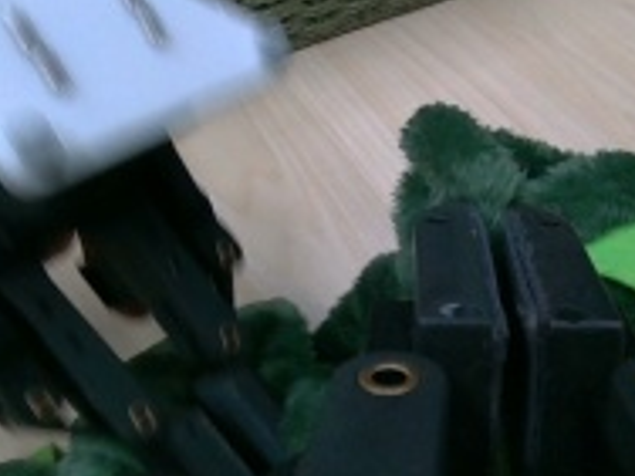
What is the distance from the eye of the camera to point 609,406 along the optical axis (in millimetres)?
67

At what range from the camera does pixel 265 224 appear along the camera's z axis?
32.0cm

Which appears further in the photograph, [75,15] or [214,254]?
[214,254]

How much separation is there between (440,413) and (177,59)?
0.303 feet

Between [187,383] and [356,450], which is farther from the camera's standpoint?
[187,383]

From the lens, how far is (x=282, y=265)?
12.02 inches

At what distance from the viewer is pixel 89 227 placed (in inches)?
7.39

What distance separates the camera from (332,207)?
32.2cm

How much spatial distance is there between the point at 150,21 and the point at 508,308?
0.087m

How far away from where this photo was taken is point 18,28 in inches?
5.07

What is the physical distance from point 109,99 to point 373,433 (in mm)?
88

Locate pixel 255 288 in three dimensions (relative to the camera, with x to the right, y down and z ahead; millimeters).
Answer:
(-24, 20, 300)

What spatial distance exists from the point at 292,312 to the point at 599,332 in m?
0.160

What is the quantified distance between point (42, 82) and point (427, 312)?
0.275ft

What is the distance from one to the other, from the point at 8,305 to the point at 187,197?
0.051 m

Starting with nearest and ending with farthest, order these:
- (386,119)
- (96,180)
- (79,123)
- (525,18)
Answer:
(79,123), (96,180), (386,119), (525,18)

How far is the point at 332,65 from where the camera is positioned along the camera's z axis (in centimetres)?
38.4

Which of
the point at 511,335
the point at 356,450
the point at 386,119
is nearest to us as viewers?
the point at 356,450

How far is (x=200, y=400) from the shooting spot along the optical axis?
192 millimetres

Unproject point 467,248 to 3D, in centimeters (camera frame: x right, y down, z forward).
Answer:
(1.9, 0.1, 8.9)

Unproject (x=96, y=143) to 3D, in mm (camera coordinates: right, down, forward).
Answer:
(-36, -16, 128)

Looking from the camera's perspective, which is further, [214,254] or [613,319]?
[214,254]

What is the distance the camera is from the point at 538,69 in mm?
369
